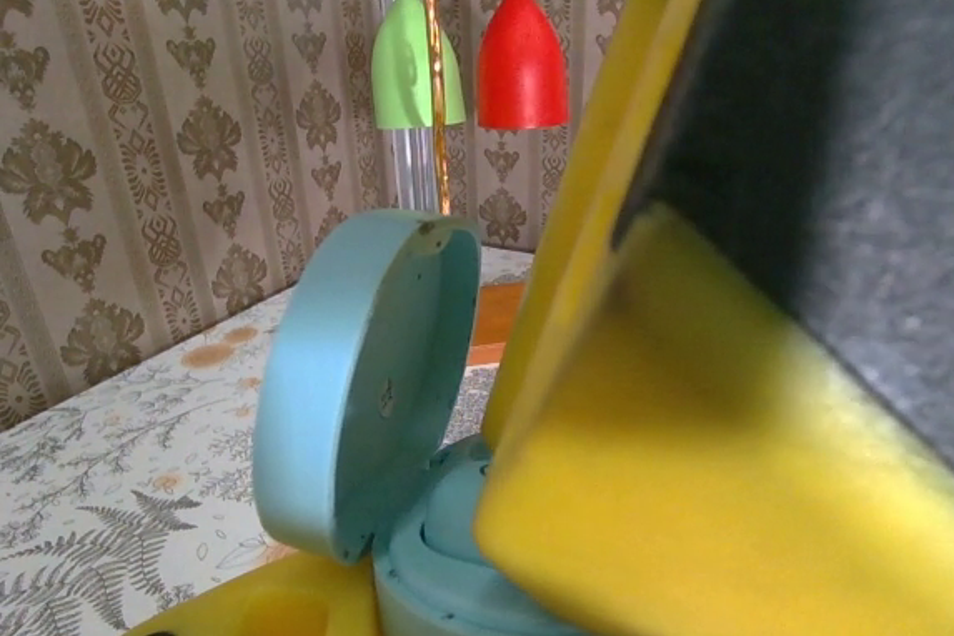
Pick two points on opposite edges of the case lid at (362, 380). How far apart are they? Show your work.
Real size ≈ 3.6 cm
Edge pixels: (314, 552), (409, 212)
Size in the image = √((409 − 314)² + (552 − 212)²) = 353 px
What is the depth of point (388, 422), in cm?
8.1
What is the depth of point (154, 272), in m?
0.550
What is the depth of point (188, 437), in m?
0.442
